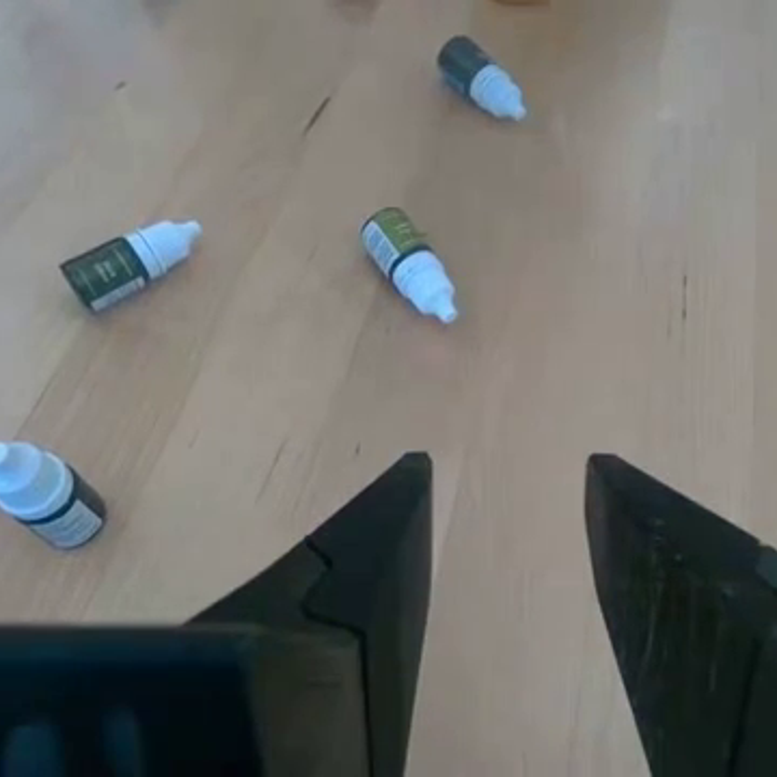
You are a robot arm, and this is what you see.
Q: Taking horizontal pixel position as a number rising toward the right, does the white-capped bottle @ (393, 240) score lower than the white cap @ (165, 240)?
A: No.
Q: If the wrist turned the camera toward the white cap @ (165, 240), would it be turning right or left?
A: Left.
